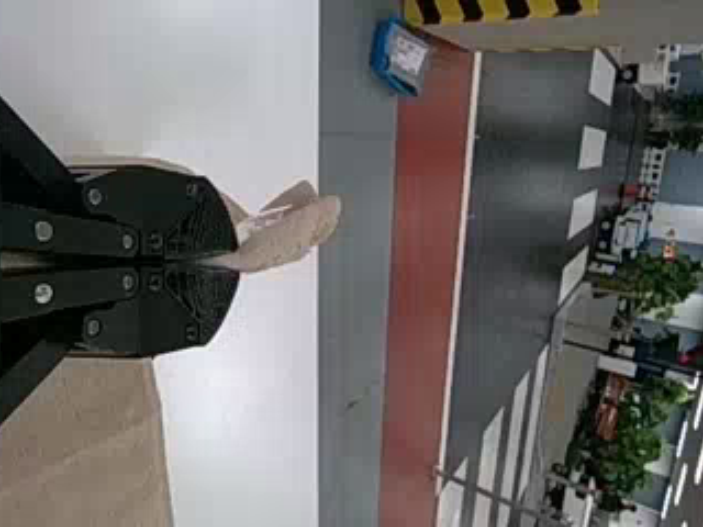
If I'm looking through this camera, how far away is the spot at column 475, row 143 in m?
The spot at column 475, row 143 sits about 3.11 meters away.
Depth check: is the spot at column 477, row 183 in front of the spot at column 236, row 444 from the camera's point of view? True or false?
False
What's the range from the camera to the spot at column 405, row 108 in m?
Its depth is about 2.33 meters.
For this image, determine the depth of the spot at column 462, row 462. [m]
I'd say 4.03 meters.
